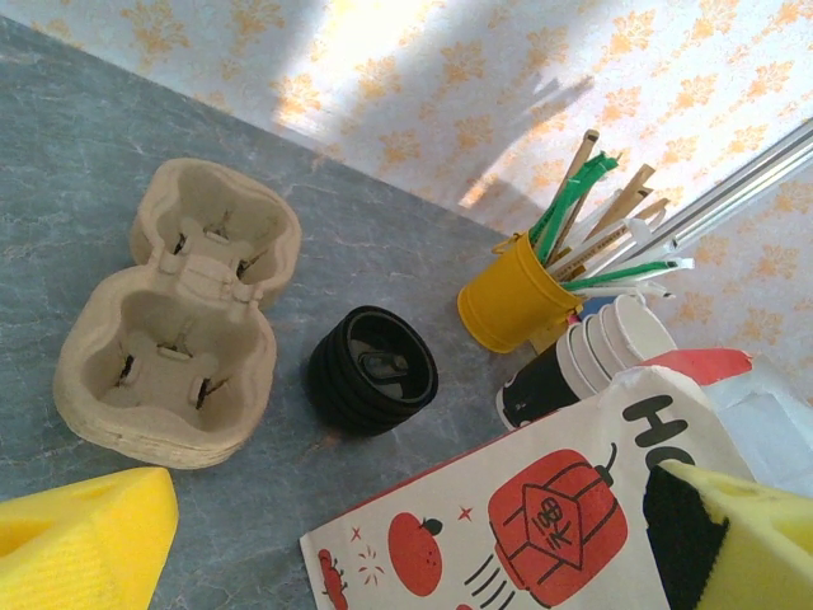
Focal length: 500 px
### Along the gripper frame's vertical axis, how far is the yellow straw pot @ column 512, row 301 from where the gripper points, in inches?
The up/down offset of the yellow straw pot @ column 512, row 301 from the tool axis, in gripper coordinates, is 5.9 inches down.

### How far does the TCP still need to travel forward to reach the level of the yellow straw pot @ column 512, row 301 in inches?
Around 15.8 inches forward.

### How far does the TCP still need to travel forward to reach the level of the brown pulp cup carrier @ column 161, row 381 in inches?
Around 7.0 inches forward.

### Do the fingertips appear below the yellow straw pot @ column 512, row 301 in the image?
Yes.

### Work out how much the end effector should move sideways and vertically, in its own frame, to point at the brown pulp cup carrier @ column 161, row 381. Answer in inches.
The gripper should go 5.8 inches left and 3.9 inches down.

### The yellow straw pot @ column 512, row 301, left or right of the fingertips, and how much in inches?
Approximately 4.3 inches right.

